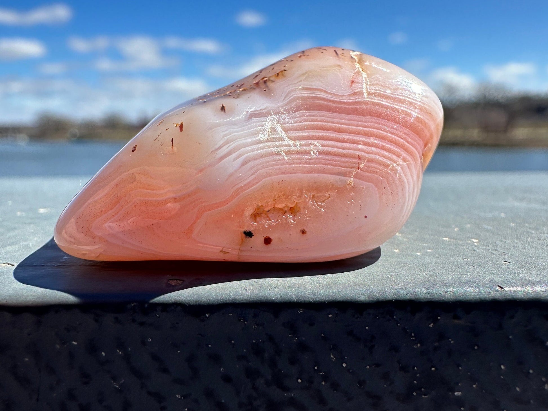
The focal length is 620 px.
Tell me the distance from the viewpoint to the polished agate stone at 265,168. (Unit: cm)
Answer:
8.2 cm
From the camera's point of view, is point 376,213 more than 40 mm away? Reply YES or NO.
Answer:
YES
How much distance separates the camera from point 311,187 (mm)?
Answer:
83 mm
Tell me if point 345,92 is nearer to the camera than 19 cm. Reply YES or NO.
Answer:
YES
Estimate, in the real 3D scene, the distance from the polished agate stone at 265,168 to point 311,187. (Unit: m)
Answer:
0.007 m
